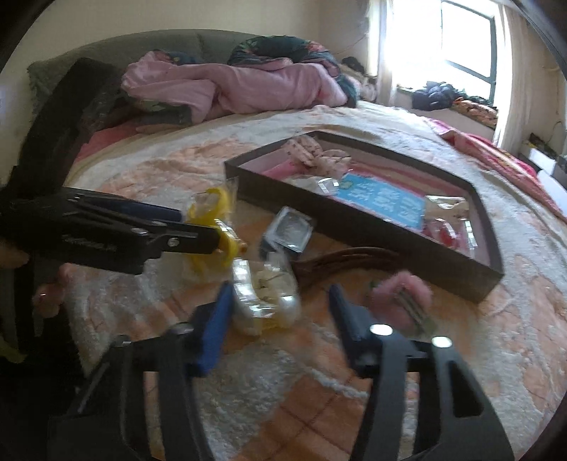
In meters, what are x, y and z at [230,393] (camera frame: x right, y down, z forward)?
(-0.027, 0.086, 0.091)

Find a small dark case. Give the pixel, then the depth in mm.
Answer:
(289, 231), 161 mm

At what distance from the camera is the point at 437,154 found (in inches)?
17.73

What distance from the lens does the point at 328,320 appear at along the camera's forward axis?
126 mm

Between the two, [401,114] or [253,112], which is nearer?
[253,112]

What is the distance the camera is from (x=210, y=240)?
136mm

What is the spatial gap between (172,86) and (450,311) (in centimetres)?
90.0

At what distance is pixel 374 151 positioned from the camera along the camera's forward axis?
32.9 cm

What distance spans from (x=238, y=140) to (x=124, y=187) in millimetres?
267

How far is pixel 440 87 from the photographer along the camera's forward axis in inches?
64.72

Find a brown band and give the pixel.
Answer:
(347, 262)

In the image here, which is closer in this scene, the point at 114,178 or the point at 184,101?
the point at 114,178

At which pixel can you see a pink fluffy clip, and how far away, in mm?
[406,291], 108 mm

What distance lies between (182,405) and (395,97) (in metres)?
2.998

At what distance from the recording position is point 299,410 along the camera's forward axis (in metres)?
0.083

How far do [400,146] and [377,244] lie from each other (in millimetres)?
433

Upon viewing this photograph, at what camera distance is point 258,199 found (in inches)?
8.84

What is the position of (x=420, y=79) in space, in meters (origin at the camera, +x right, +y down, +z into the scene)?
(1.830, -2.018, 1.865)

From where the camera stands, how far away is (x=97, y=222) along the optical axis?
70 mm

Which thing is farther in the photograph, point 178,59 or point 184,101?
point 178,59
